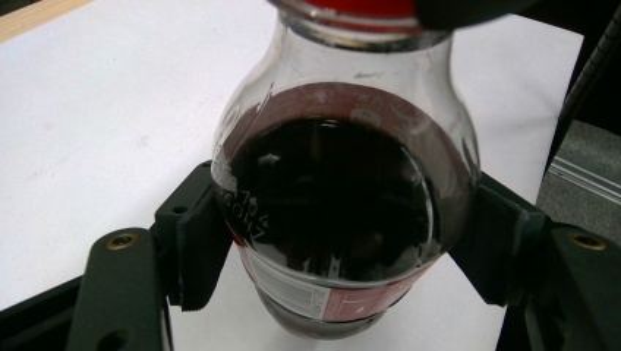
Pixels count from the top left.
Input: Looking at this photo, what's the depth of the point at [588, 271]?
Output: 2.4in
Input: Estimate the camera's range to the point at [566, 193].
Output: 31.8in
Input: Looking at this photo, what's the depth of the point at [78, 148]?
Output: 9.7in
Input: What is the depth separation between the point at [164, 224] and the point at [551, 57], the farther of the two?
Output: 10.1in
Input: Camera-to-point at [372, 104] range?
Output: 2.5in
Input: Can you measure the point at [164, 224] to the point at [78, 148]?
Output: 8.9in
